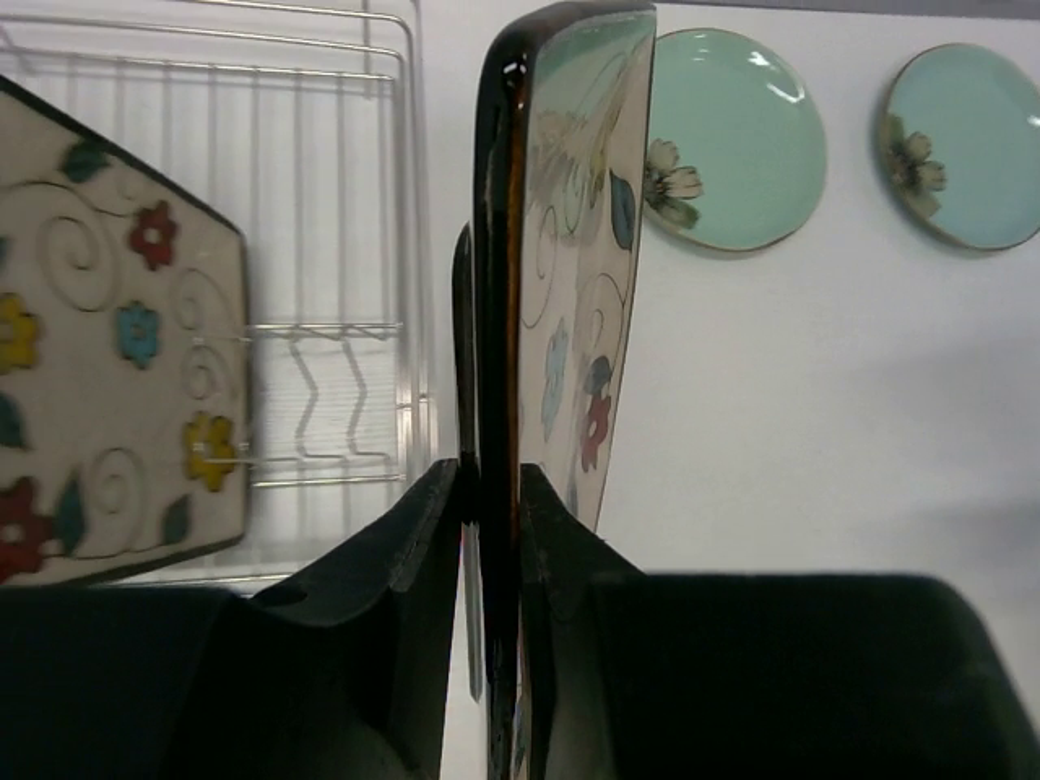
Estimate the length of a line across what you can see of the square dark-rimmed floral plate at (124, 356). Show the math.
Real span ≈ 21.1 cm
Edges: (124, 151), (124, 574)
Span in the image = 574 - 151 = 423 px
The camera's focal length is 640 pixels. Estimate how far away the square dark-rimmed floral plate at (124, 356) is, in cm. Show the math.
Depth = focal length · real span / span in the image = 640 · 21.1 / 423 = 31.9 cm
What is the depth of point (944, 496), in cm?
55.4
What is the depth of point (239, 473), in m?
0.42
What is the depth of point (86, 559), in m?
0.28
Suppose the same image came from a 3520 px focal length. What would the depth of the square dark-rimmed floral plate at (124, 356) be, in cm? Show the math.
Depth = focal length · real span / span in the image = 3520 · 21.1 / 423 = 175.6 cm
